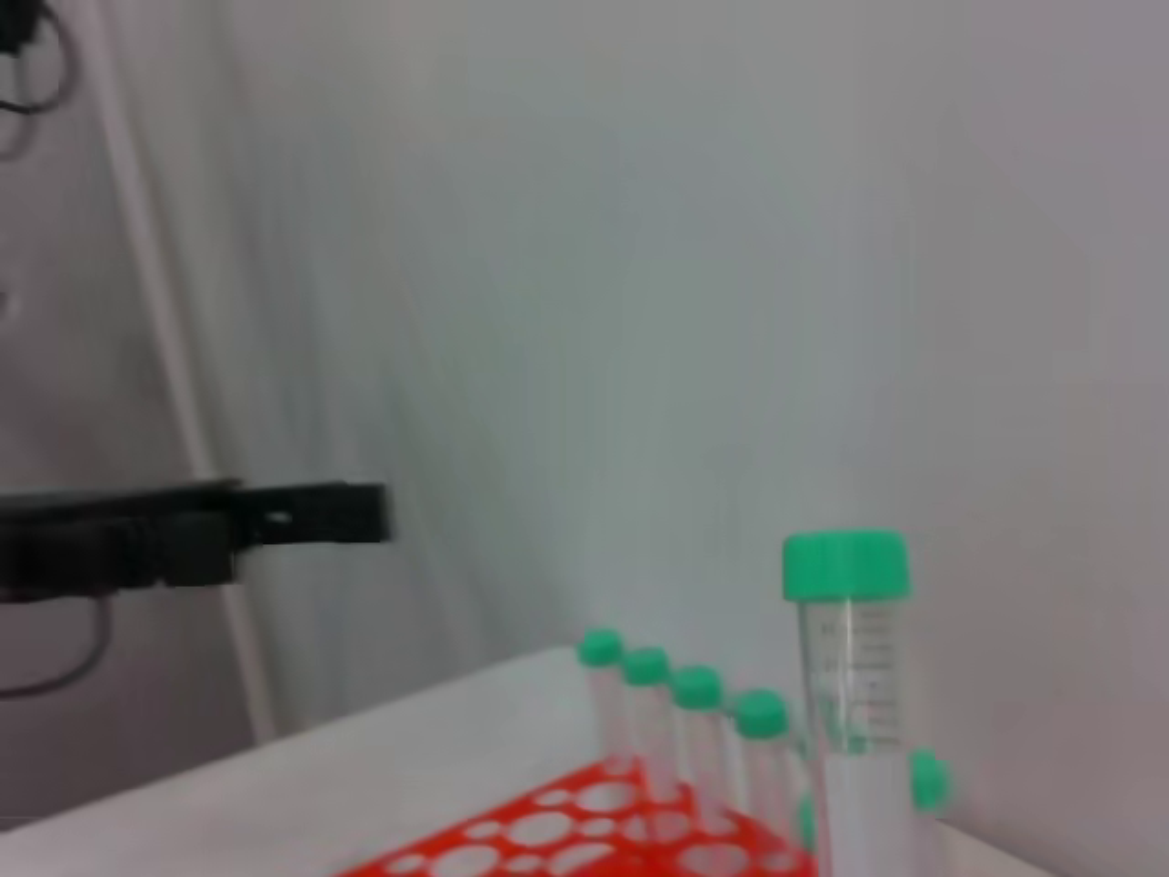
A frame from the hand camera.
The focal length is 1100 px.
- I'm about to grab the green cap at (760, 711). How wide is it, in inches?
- 0.8 inches
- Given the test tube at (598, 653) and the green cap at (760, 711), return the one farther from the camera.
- the test tube
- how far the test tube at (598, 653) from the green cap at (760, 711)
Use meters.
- 0.117 meters
